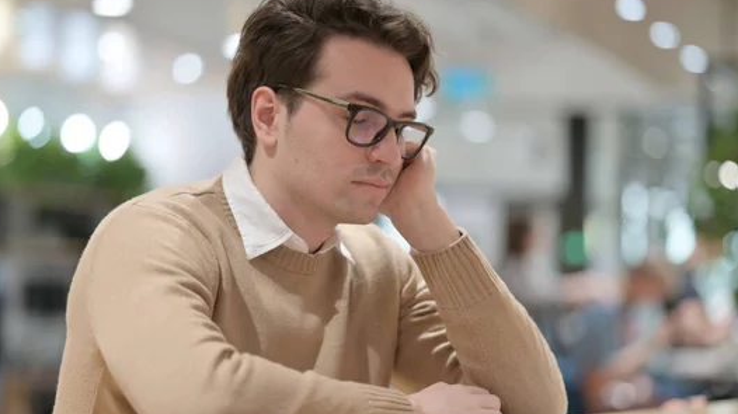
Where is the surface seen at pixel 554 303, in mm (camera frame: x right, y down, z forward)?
(1888, 983, 12162)

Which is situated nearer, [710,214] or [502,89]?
[710,214]

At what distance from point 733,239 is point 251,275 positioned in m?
7.25

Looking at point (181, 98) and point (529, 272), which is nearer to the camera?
point (529, 272)

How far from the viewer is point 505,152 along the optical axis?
14.4m

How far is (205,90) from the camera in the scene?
12174mm

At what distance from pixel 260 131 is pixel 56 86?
8.77 meters

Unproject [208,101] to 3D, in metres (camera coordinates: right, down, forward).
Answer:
(-1.69, -1.11, 12.58)

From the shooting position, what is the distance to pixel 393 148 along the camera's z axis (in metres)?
1.75

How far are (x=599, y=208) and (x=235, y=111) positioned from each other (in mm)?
12062

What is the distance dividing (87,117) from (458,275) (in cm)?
876

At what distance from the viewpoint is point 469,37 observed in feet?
36.6

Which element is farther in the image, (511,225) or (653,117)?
(653,117)

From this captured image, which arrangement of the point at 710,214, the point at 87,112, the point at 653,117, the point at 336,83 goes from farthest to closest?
the point at 653,117 > the point at 87,112 > the point at 710,214 > the point at 336,83

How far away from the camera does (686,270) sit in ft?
31.3

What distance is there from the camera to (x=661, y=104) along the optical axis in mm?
12803

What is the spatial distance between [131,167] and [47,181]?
68 cm

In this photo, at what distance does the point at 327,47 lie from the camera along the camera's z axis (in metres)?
1.77

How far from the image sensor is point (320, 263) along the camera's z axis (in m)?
1.82

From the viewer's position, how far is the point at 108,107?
10787mm

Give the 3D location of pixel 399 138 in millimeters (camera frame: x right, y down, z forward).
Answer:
(45, -103, 1797)

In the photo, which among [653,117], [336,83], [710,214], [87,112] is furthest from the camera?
[653,117]

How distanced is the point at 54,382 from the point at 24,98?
2583 millimetres
